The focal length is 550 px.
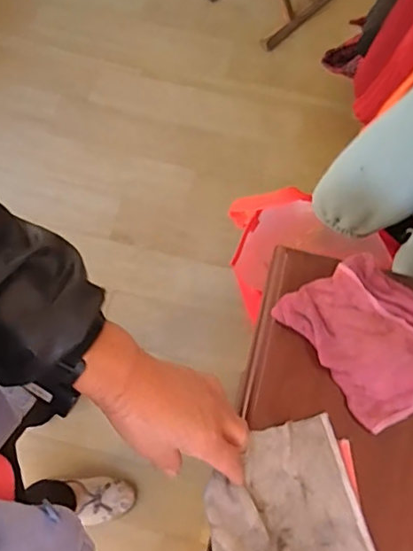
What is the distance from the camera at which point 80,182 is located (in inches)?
57.86

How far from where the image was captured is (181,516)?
46.24 inches

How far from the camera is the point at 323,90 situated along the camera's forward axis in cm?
149.3

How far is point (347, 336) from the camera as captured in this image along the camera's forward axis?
1.661 ft

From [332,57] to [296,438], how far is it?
1151 millimetres

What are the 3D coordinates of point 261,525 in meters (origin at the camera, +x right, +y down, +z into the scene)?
(0.045, 0.211, 0.465)

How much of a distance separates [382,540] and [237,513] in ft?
0.421

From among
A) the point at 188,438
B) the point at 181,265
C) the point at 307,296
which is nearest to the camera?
the point at 188,438

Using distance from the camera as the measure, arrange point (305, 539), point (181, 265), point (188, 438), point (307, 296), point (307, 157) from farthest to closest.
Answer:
point (307, 157)
point (181, 265)
point (307, 296)
point (305, 539)
point (188, 438)

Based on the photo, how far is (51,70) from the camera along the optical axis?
5.042ft

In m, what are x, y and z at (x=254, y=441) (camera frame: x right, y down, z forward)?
(0.042, 0.149, 0.494)

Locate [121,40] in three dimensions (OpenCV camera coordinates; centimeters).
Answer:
(-24.1, -66.7, 154.9)

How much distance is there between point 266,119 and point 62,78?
0.584m

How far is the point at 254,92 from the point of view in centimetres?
153.5

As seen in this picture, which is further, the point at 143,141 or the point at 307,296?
the point at 143,141

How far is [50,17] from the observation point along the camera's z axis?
5.098 feet

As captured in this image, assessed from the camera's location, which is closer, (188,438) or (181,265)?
(188,438)

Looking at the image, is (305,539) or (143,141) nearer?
(305,539)

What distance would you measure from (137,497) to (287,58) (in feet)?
3.920

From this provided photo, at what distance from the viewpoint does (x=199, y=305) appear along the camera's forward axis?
1.333 m

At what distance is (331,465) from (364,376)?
0.083 metres

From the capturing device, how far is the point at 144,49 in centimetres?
155.5

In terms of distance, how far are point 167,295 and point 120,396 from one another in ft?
3.123
